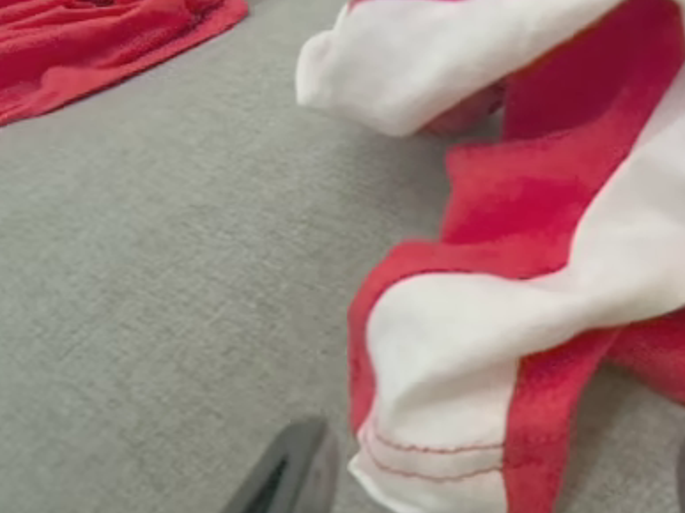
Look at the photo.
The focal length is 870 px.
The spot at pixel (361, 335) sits 161mm from the camera.
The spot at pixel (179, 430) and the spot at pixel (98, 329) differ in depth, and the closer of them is the spot at pixel (179, 430).
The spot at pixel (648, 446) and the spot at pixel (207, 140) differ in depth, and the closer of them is the spot at pixel (648, 446).
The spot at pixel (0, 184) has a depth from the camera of 327mm.
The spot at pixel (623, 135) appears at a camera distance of 155mm.
